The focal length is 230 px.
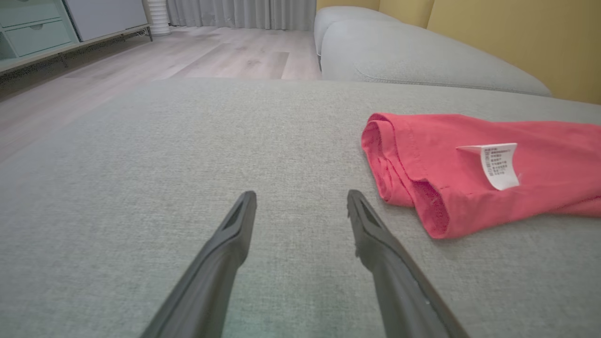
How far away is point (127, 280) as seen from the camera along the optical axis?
12.6 cm

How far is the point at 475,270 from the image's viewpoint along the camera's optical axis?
0.13m

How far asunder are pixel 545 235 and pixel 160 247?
255mm

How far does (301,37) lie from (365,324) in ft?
10.34

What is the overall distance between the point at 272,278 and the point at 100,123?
10.87 inches

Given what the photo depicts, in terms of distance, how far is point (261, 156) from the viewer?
7.97 inches

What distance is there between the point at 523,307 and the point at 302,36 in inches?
126.56

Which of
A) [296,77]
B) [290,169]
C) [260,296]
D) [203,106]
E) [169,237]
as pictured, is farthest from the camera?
[296,77]

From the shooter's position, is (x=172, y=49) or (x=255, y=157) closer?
(x=255, y=157)

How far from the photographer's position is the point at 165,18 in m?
2.55

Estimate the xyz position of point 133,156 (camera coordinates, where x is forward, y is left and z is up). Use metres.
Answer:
(0.205, 0.151, 0.021)

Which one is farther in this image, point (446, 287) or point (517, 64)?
point (517, 64)

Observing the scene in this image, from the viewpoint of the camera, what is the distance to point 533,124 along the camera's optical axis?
229mm

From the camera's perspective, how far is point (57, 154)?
20.9cm

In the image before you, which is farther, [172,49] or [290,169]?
[172,49]

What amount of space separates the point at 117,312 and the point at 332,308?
11.2 cm

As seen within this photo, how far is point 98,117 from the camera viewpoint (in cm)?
27.0

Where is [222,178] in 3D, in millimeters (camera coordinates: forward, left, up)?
(182, 61, 1)

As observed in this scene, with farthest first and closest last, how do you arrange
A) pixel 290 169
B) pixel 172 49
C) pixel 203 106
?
pixel 172 49
pixel 203 106
pixel 290 169

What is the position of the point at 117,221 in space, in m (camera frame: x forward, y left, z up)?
(0.152, 0.124, -0.029)

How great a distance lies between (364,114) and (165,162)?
0.21 meters

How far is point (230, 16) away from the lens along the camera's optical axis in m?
3.05

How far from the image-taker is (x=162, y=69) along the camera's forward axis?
5.212 feet
